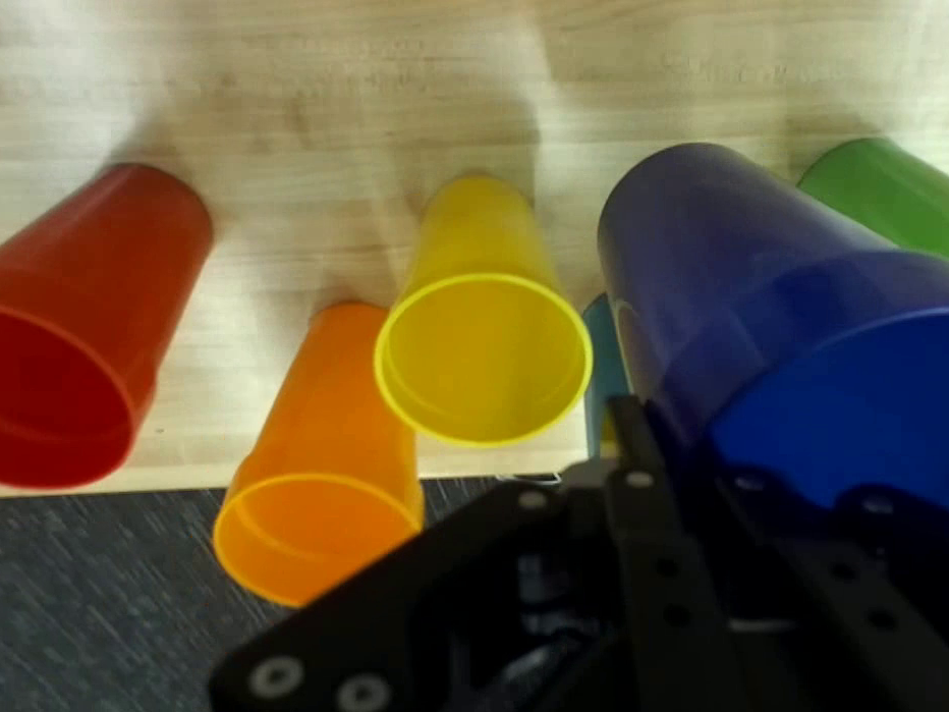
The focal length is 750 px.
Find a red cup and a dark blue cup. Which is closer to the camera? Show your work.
Red cup: pixel (61, 326), depth ≈ 26.6 cm
Dark blue cup: pixel (732, 239), depth ≈ 17.3 cm
Comparison: 17.3 < 26.6
Closer: dark blue cup
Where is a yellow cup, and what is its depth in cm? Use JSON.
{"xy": [478, 347], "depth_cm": 35.9}
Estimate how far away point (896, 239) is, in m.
0.31
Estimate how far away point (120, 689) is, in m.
2.36
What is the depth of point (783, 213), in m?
0.18
